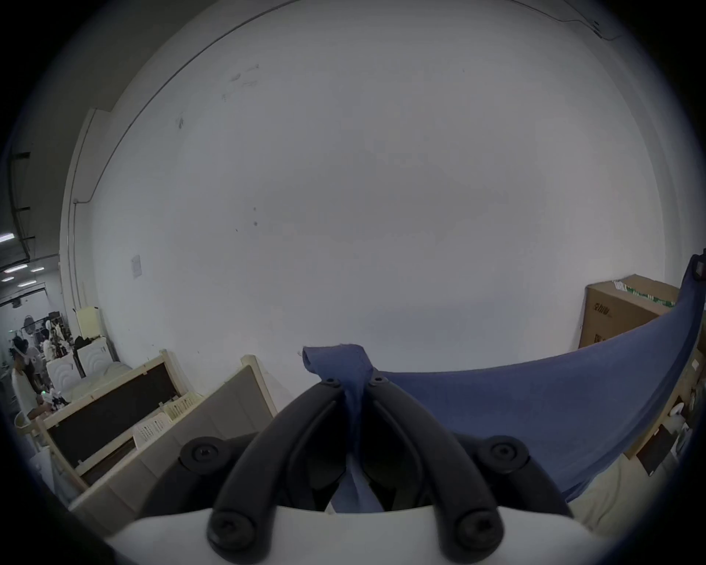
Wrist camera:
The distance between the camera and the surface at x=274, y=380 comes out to 846 mm.
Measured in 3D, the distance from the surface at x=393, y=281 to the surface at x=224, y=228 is 716 mm.
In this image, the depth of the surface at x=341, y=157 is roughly 626 mm.
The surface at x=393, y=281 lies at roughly 671 mm from the camera.
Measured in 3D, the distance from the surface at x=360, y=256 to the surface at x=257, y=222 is 419 mm.
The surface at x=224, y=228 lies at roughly 756 mm from the camera.
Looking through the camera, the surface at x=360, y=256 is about 677 mm away.
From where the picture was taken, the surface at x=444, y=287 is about 643 mm away.
